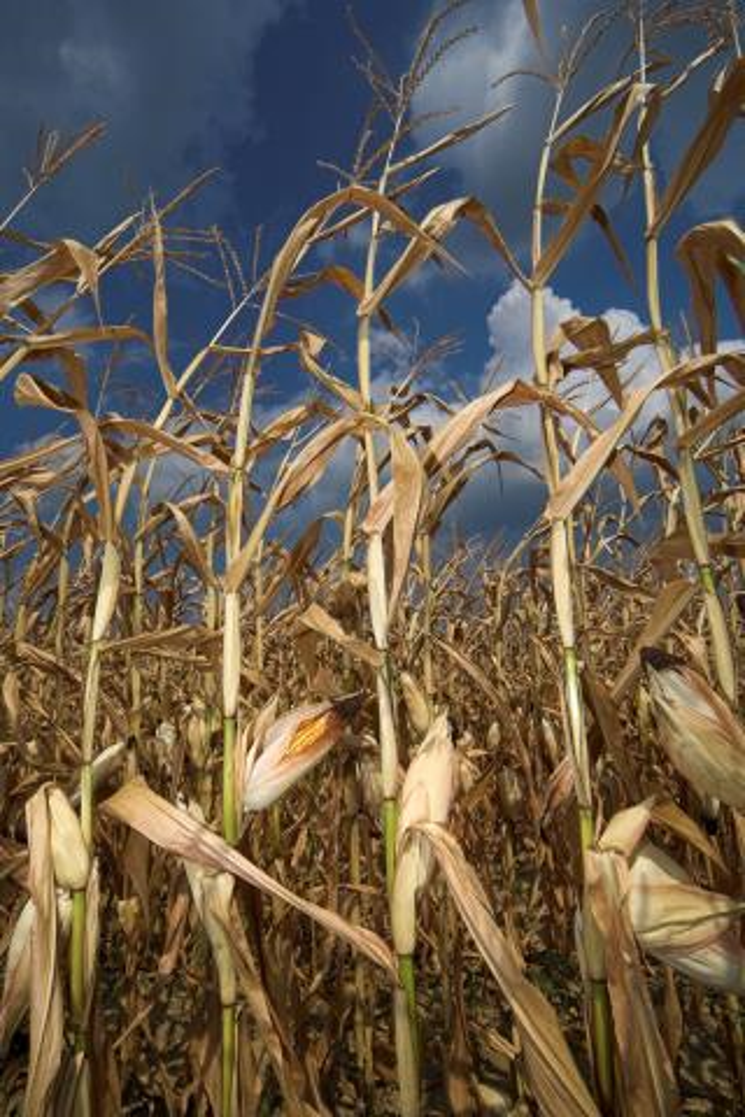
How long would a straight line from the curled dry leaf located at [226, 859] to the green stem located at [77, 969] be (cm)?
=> About 22.6 cm.
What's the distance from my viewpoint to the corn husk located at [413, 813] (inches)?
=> About 44.7 in.
